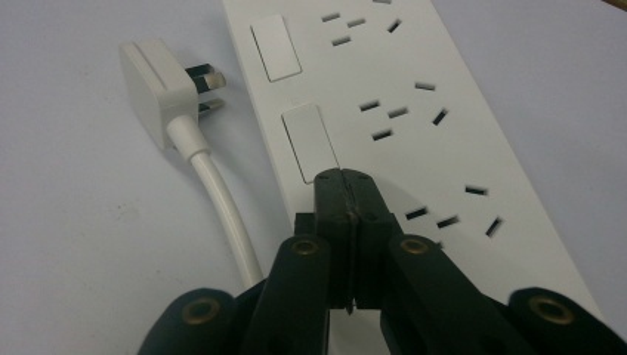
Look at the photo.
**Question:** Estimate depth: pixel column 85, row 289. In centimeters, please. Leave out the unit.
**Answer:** 13.5

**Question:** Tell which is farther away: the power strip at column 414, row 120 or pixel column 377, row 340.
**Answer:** power strip at column 414, row 120

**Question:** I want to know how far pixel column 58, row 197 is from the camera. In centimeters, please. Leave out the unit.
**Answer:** 14.6

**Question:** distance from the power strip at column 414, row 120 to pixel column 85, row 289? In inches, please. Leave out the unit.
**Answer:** 6.0

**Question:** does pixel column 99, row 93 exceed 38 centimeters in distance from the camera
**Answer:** Nope.

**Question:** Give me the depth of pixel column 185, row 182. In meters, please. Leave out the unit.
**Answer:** 0.146

